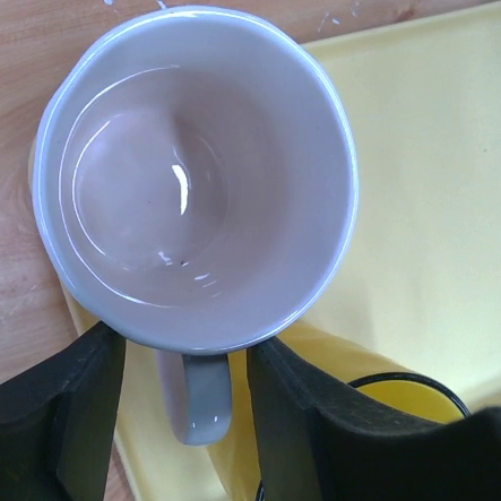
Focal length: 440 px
Working up from the photo's lower edge, would the yellow cup seen at column 379, row 378 be met sooner than the white cup seen at column 198, row 282? -> Yes
Would sliding the yellow cup seen at column 379, row 378 rightward in the image start closing the horizontal gap to the white cup seen at column 198, row 282? -> No
In standard pixel coordinates, does the yellow cup seen at column 379, row 378 have a larger x-coordinate than the white cup seen at column 198, row 282? -> Yes
If an object sitting exactly at the photo's centre swapped places with the yellow tray seen at column 434, row 288, which way would the yellow tray seen at column 434, row 288 move, right or left? -> Left
